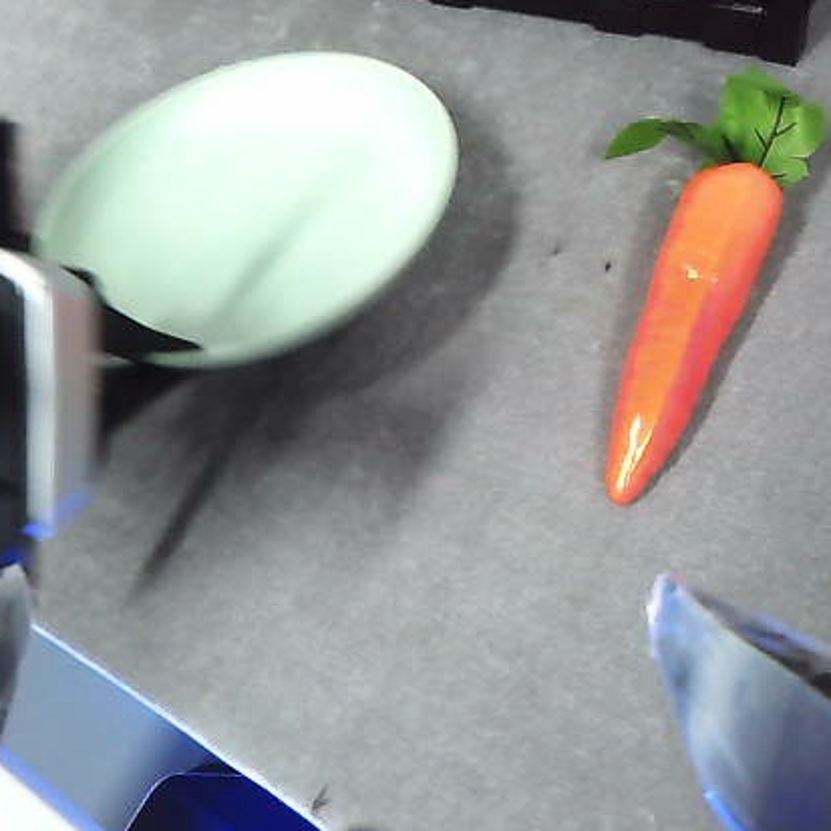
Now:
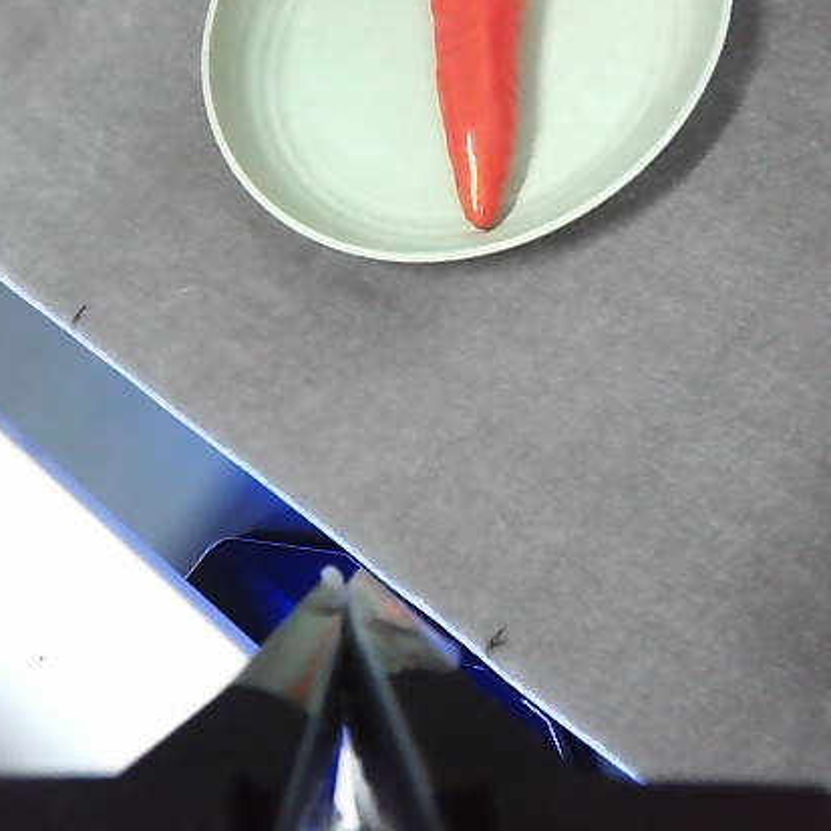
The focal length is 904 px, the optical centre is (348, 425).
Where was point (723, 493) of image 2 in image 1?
[497, 635]
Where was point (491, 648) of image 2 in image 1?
[316, 808]
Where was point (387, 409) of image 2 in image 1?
[217, 598]
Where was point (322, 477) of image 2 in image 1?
[163, 668]
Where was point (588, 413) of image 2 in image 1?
[383, 579]
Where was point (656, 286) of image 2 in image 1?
[428, 466]
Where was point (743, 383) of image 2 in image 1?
[503, 538]
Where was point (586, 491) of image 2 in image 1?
[387, 649]
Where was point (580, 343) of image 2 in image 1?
[372, 520]
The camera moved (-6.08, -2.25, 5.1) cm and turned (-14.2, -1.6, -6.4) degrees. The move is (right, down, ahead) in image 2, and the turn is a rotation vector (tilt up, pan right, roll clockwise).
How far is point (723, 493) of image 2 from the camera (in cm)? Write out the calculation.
Match in image 1: (497, 635)
Lens distortion: small
Without the rotation = (497, 635) rotated by (14.2, 1.6, 6.4) degrees = (507, 424)
Shift in x = 507 - 723 = -216 px
Pixels from centre = 507 - 348 = 159 px
Depth = (focal length * move right - pixels from centre * move ahead) / shift = (904 * (-6.08) - 159 * 5.1) / (-216) = (-5496.32 - 810.9) / (-216) = -6307.22 / (-216) = 29.2 cm
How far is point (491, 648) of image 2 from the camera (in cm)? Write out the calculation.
Match in image 1: (316, 808)
Lens distortion: small
Without the rotation = (316, 808) rotated by (14.2, 1.6, 6.4) degrees = (315, 560)
Shift in x = 315 - 491 = -176 px
Pixels from centre = 315 - 348 = -33 px
Depth = (focal length * move right - pixels from centre * move ahead) / shift = (904 * (-6.08) - (-33) * 5.1) / (-176) = (-5496.32 - (-168.3)) / (-176) = -5328.02 / (-176) = 30.3 cm
